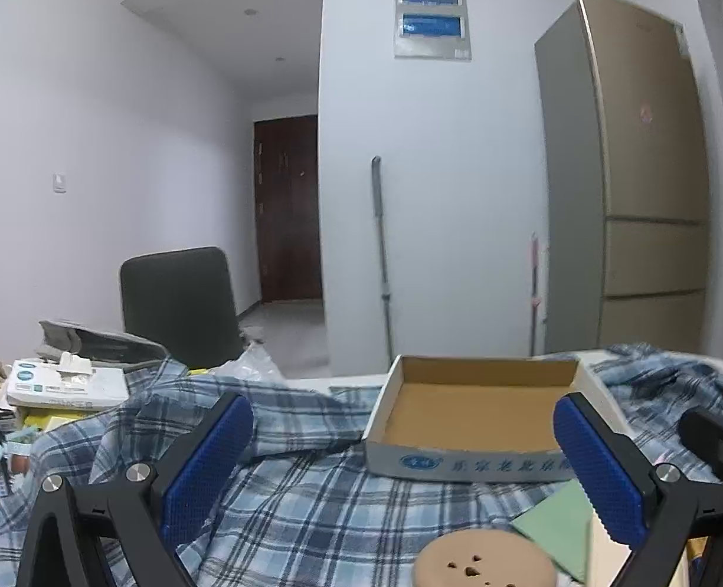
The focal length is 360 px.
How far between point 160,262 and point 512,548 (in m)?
1.030

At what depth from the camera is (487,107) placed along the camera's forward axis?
129.7cm

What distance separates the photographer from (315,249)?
4060 mm

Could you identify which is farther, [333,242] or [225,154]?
[225,154]

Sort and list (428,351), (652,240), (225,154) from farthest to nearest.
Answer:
(225,154) → (428,351) → (652,240)

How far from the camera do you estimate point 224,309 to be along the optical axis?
41.83 inches

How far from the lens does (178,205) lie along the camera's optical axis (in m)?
2.453

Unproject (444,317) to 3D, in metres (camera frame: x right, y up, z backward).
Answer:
(0.345, -0.101, -1.482)

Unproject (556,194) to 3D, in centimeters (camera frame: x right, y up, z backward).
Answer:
(77.1, 39.8, -126.3)

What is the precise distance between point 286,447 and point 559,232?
133.3 cm

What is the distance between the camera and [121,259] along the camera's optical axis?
179.0 cm

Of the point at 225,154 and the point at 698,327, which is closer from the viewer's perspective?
the point at 698,327

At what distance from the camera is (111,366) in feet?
1.358

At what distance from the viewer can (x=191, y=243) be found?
2.671 metres

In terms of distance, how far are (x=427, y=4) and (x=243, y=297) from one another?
323.7 centimetres

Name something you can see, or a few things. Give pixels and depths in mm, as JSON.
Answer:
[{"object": "pale green card", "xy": [558, 523], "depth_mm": 190}, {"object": "dark grey chair", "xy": [177, 302], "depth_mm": 956}, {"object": "dark brown door", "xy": [290, 210], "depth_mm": 4011}, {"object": "shallow cardboard box", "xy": [481, 423], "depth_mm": 359}, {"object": "blue-and-white plaid cloth", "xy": [310, 529], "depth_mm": 237}]

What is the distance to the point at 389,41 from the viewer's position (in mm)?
1265

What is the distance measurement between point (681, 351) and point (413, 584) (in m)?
1.400
